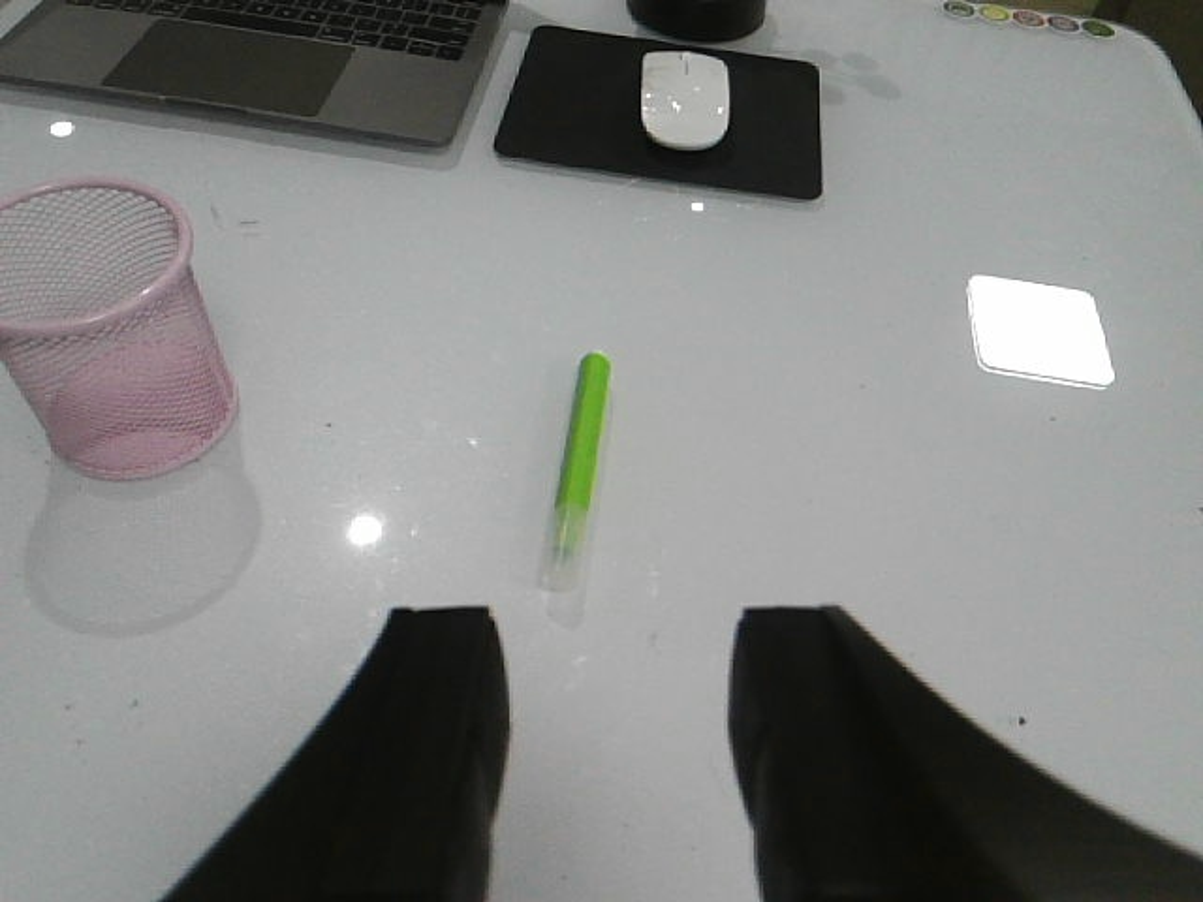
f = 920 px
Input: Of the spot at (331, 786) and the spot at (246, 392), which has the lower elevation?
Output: the spot at (246, 392)
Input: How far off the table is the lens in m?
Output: 0.351 m
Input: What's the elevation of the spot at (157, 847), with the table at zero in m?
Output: 0.000 m
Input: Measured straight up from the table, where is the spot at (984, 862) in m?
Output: 0.280 m
